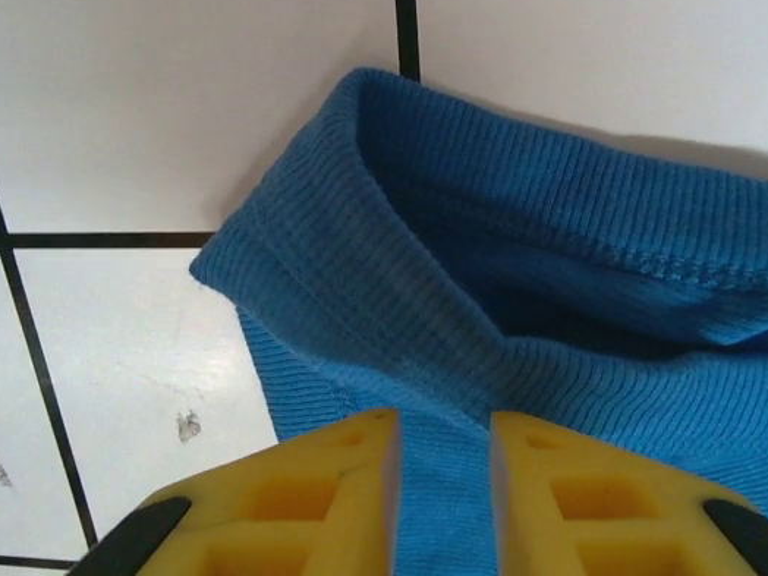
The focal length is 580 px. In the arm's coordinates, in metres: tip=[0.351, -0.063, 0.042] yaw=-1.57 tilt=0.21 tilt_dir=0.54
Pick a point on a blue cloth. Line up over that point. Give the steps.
Blue cloth: at (758, 362)
Spot straight below the gripper: (446, 425)
Gap right in the picture ≈ 0.054 m
Gap up in the picture ≈ 0.006 m
Picture right, in the arm's axes = (cos(yaw), sin(yaw)) = (cos(-1.57), sin(-1.57)) = (0.001, -1.000)
Picture up, in the arm's axes = (-sin(yaw), cos(yaw)) = (1.000, 0.001)
Move = gap right · picture right + gap up · picture up = 0.054 · (0.001, -1.000) + 0.006 · (1.000, 0.001) = (0.006, -0.054) m
New position = tip + move = (0.351, -0.063) + (0.006, -0.054) = (0.357, -0.117) m
Length of the move = √(0.006² + (-0.054)²) = 0.054 m
Already lined up (within 0.02 m)? 0.054 ≥ 0.02, so no
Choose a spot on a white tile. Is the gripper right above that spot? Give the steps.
White tile: at (147, 352)
Spot straight below the gripper: (446, 425)
Gap right in the picture ≈ -0.076 m
Gap up in the picture ≈ -0.010 m (as if seen from straight overhead; perspective puts the point's pixel above the landing spot)
Picture right, in the arm's axes = (cos(yaw), sin(yaw)) = (cos(-1.57), sin(-1.57)) = (0.001, -1.000)
Picture up, in the arm's axes = (-sin(yaw), cos(yaw)) = (1.000, 0.001)
Move = gap right · picture right + gap up · picture up = -0.076 · (0.001, -1.000) + (-0.010) · (1.000, 0.001) = (-0.010, 0.076) m
New position = tip + move = (0.351, -0.063) + (-0.010, 0.076) = (0.341, 0.013) m
Length of the move = √((-0.010)² + 0.076²) = 0.077 m
Lined up (within 0.02 m)? 0.077 ≥ 0.02, so no
